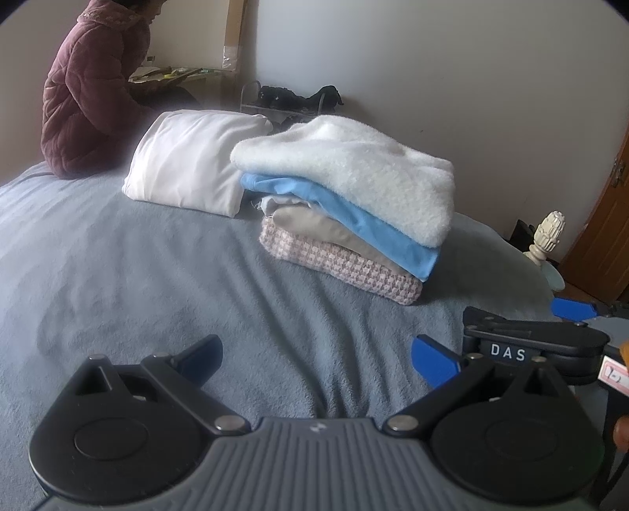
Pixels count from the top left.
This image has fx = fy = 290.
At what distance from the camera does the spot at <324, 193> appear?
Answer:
0.323 m
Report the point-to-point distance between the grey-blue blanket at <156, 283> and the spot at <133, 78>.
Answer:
1.680 m
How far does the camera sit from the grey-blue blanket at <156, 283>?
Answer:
0.369 m
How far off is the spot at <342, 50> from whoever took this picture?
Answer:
1.272 m
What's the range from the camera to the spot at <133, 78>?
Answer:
1.203 m
